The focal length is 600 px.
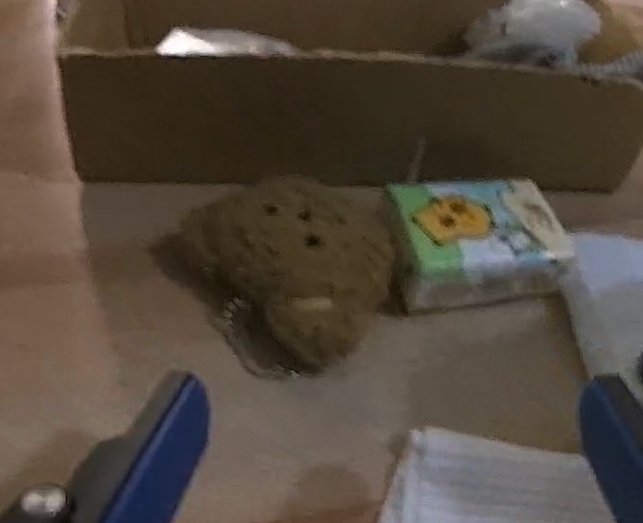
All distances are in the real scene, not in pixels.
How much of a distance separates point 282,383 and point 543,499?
8.8cm

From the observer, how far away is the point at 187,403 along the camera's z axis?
0.109 m

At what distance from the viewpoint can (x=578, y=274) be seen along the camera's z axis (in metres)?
0.213

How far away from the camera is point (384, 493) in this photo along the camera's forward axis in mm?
163

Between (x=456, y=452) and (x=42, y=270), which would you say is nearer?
(x=456, y=452)

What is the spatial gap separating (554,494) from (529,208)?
109 millimetres

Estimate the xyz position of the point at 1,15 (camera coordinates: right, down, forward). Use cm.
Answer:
(-23.2, -16.8, 35.1)

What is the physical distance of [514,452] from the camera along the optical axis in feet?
0.551

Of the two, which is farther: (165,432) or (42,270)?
(42,270)

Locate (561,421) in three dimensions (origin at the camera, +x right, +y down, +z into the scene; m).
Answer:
(0.079, 0.054, 0.182)

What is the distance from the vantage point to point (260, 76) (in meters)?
0.200

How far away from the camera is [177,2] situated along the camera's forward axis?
0.960 feet

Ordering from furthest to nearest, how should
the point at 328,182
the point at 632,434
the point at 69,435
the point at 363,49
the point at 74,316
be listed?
1. the point at 363,49
2. the point at 328,182
3. the point at 74,316
4. the point at 69,435
5. the point at 632,434

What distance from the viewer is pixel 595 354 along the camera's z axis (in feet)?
0.646

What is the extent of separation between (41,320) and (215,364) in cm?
6.6

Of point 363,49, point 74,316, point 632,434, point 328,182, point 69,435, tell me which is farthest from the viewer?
point 363,49

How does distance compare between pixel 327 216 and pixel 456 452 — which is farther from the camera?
pixel 327 216

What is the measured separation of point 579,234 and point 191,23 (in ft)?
0.747

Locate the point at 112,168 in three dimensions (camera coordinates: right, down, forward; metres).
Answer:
(-0.088, -0.038, 0.236)

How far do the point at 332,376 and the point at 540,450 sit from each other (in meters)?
0.072

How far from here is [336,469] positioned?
168 mm

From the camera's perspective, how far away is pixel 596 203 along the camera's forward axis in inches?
10.30

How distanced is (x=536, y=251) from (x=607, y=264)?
0.131ft
